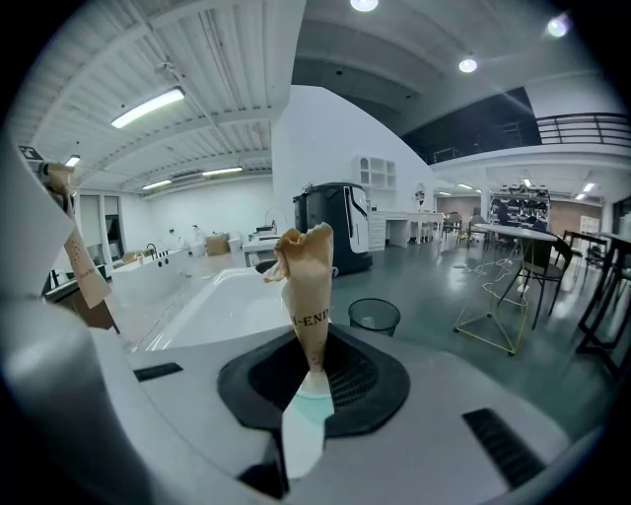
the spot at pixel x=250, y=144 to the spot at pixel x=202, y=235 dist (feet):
12.6
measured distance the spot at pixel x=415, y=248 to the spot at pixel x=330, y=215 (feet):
8.0
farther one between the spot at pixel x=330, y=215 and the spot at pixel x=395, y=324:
spot at pixel x=330, y=215
